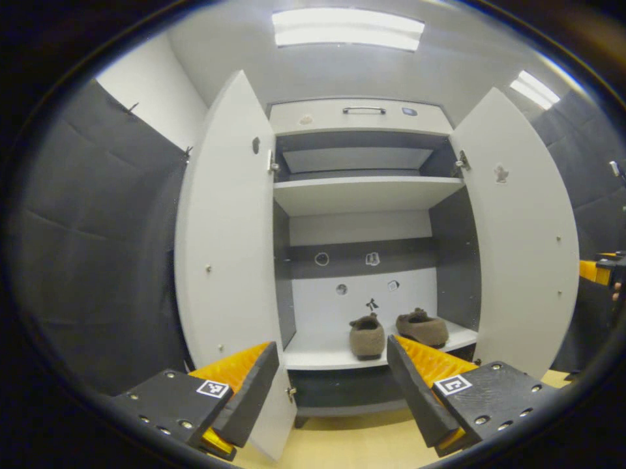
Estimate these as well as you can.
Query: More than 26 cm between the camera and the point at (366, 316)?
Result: yes
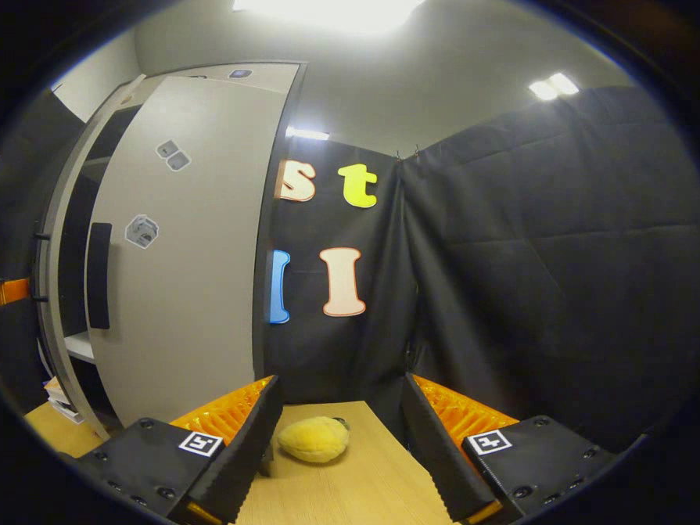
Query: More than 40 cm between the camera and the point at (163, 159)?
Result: no
